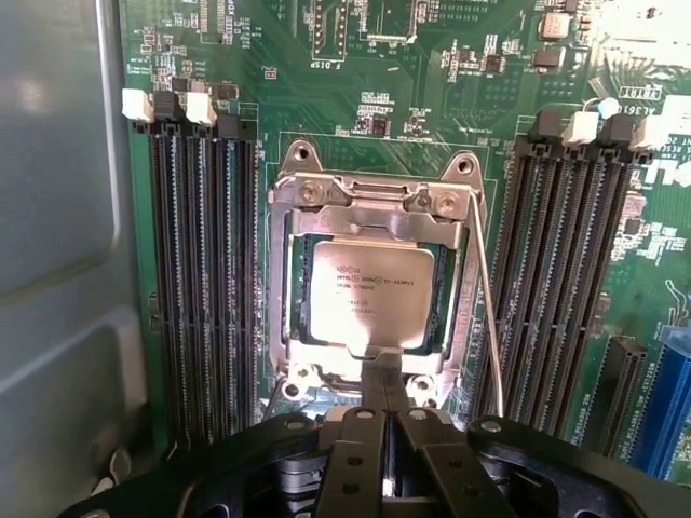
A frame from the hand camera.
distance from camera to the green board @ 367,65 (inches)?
5.4 inches
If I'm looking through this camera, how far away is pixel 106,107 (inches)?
5.5 inches
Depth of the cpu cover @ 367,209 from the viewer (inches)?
5.7 inches
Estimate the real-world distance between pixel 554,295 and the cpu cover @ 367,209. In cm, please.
7.3 centimeters
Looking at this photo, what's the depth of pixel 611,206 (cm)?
14.0 centimeters
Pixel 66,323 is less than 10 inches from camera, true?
Yes
